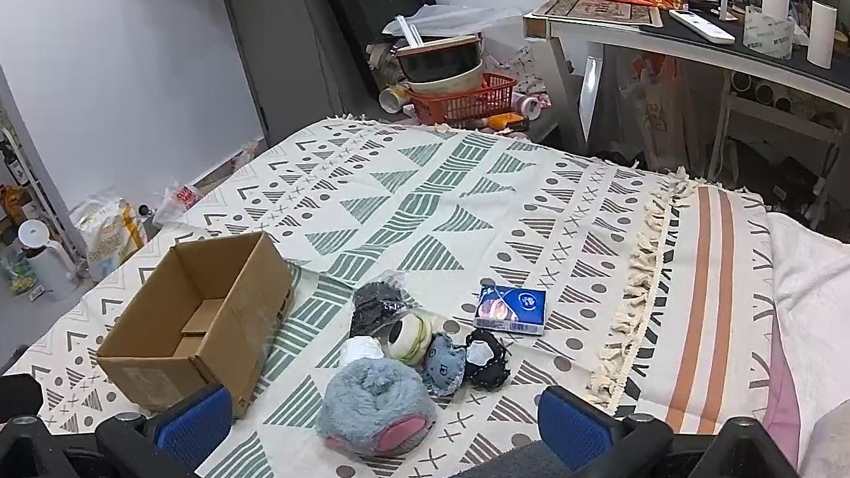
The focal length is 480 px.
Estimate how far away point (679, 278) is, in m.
0.483
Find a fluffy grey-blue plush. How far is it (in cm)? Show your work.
Position in the image: (378, 409)
Endpoints: (324, 392), (431, 428)
Size in pixels = sqrt((431 - 324)**2 + (428 - 392)**2) = 113 px
True size ~ 10.0 cm
Depth = focal length * true size / size in pixels = 480 * 10.0 / 113 = 42.5 cm
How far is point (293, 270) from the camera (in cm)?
62.3
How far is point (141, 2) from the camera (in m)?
1.351
